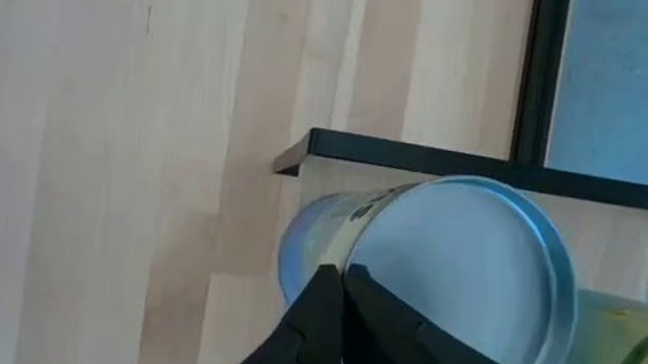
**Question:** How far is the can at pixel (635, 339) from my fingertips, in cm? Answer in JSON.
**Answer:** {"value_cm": 10.2}

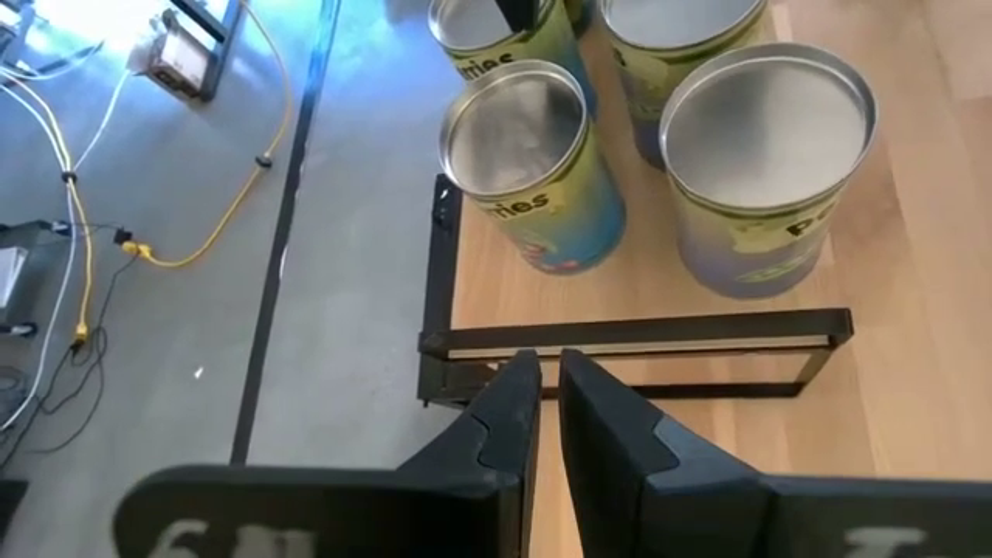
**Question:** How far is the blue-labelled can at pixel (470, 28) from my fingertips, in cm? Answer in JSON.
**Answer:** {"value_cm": 20.3}

